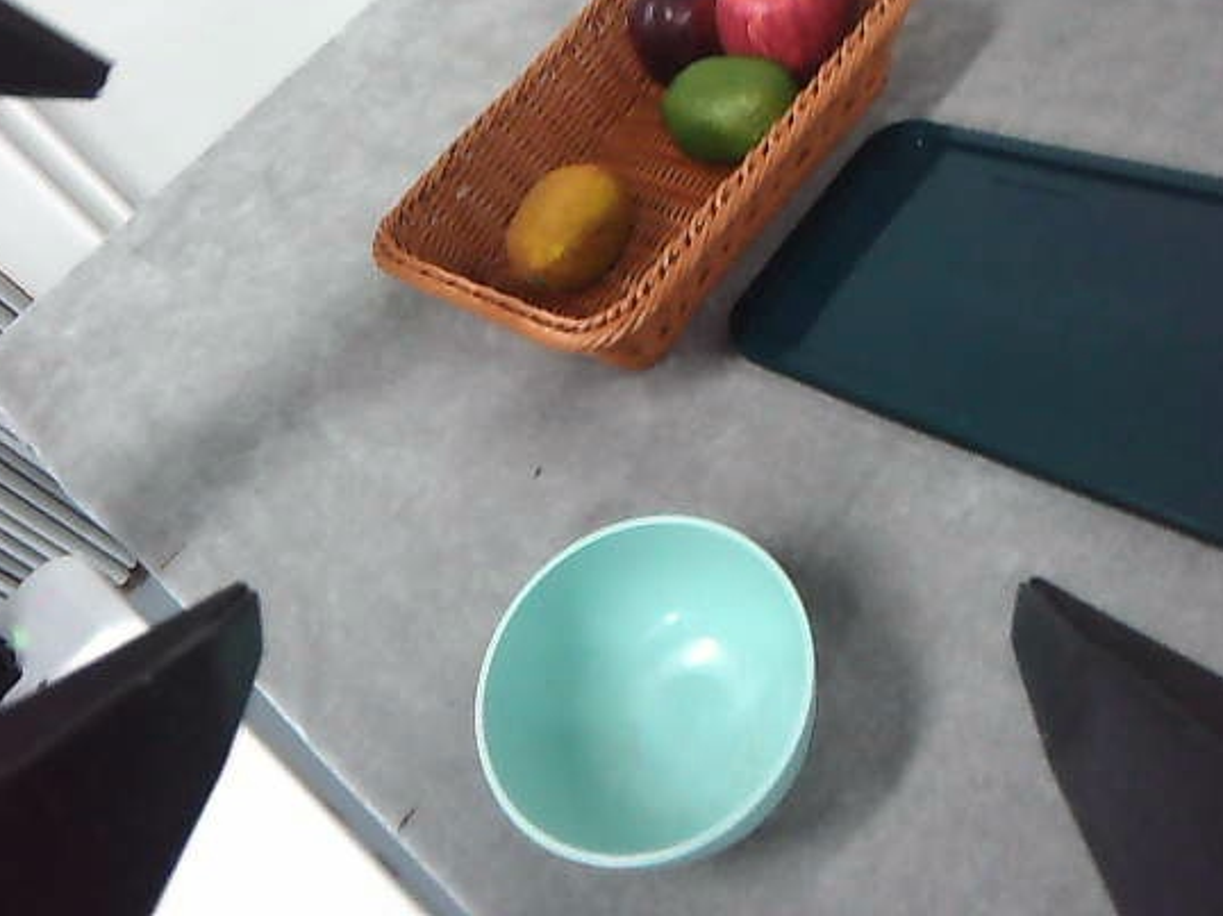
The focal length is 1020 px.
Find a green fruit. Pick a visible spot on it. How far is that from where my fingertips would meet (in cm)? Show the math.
Where the fingertips would meet: pixel (645, 613), depth ≈ 12.3 cm
Green fruit: pixel (730, 103), depth ≈ 50.6 cm
Ahead = object depth − fingertip depth = 50.6 − 12.3 = 38.3 cm
Right of the fingertips ≈ 4.5 cm
Down from the fingertips ≈ -16.0 cm
Total distance = √(ahead² + right² + down²) = √(38.3² + 4.5² + (-16.0)²) = 41.8 cm
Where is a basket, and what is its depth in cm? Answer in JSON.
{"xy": [642, 312], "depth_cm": 44.1}
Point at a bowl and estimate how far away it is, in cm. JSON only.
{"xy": [646, 689], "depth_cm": 39.1}
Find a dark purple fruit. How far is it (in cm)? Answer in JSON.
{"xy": [676, 17], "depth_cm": 55.9}
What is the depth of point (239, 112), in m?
1.497
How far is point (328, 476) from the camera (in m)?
0.538
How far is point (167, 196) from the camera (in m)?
0.788
